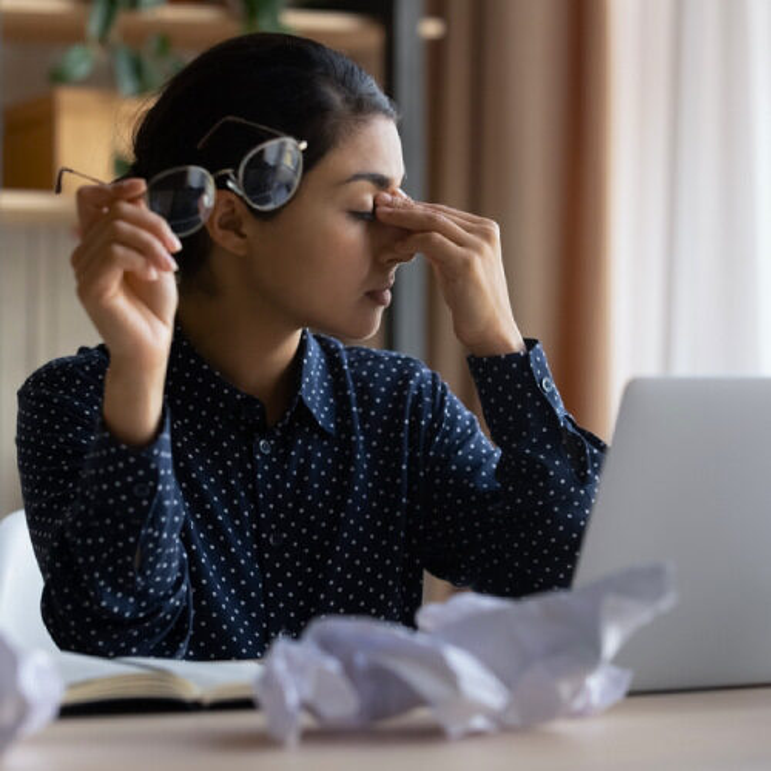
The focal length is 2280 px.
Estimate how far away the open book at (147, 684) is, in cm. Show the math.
Opposite edges: (63, 681), (256, 681)
Real span ≈ 12.3 cm
Span in the image = 256 − 63 = 193 px
Depth = focal length × real span ÷ span in the image = 2280 × 12.3 ÷ 193 = 145.3 cm
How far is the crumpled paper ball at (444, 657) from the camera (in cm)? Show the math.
Opposite edges: (261, 667), (674, 604)
Real span ≈ 25.3 cm
Span in the image = √((674 − 261)² + (667 − 604)²) = 418 px
Depth = focal length × real span ÷ span in the image = 2280 × 25.3 ÷ 418 = 138.0 cm
